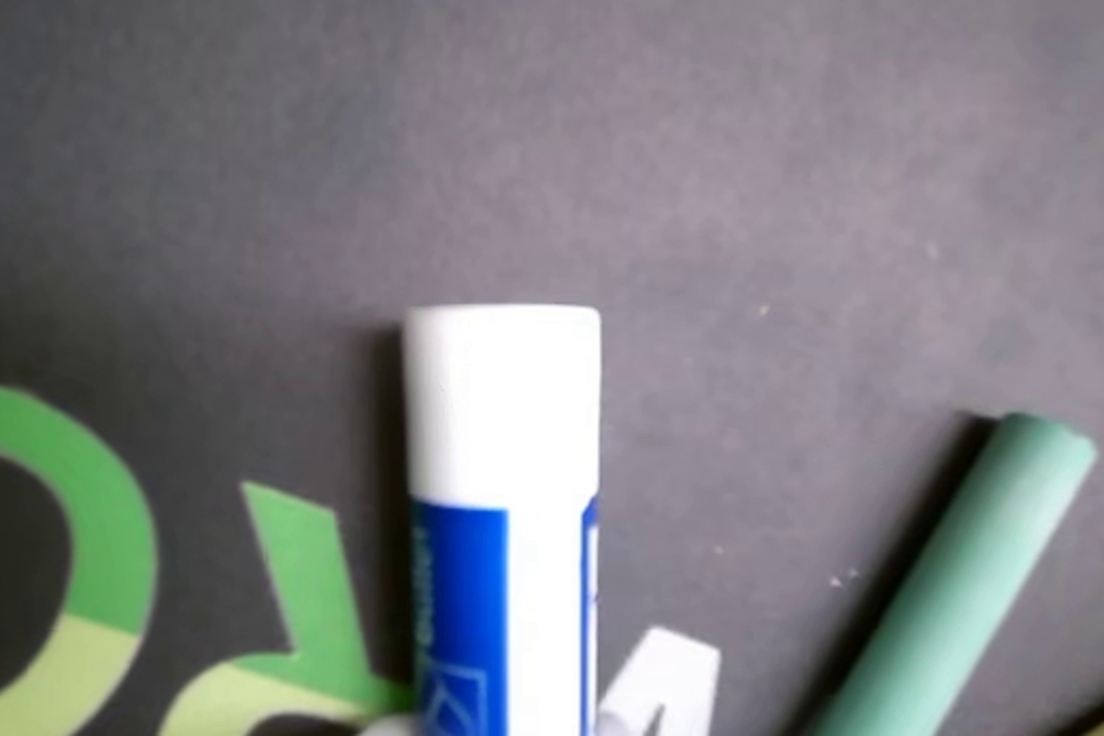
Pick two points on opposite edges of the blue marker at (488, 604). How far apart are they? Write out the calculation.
Physical span ≈ 1.7 cm
Edges: (415, 604), (594, 604)
Span in the image = 594 - 415 = 179 px
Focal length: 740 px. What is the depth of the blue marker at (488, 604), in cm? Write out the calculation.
Depth = focal length * physical span / span in the image = 740 * 1.7 / 179 = 7.0 cm
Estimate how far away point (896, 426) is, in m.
0.09
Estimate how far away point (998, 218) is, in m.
0.09
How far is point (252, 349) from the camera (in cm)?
7.6
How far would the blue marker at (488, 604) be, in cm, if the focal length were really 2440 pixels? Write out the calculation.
Depth = focal length * physical span / span in the image = 2440 * 1.7 / 179 = 23.2 cm
